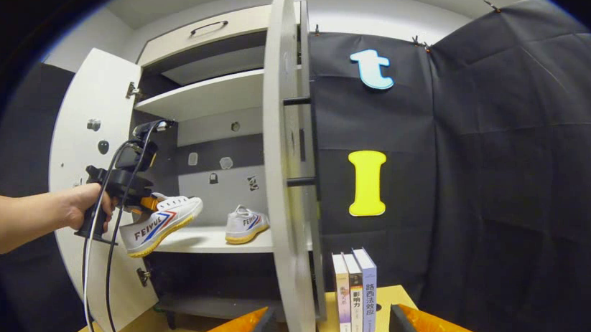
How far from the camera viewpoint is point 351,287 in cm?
47.3

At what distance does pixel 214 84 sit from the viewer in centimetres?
55.7

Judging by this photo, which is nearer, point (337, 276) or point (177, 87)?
point (337, 276)

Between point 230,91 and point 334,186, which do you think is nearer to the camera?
point 230,91

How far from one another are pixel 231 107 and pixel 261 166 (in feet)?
0.860

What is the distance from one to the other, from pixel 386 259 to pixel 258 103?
0.916 m

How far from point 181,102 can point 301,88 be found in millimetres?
403

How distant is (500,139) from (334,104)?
0.700m

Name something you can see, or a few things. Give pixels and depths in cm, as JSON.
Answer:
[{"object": "shoe cabinet", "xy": [213, 116], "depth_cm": 80.1}]

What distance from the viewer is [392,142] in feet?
3.128

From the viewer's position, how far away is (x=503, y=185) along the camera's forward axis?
57.0 centimetres

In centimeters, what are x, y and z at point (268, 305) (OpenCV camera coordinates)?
(-8.5, 39.6, 48.1)

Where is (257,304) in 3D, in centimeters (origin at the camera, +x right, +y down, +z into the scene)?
(-11.5, 39.9, 49.1)

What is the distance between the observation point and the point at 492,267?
0.538 m

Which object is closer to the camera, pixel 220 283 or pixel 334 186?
pixel 220 283

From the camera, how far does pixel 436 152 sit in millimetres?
948

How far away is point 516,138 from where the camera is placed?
517mm

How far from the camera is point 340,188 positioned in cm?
92.4
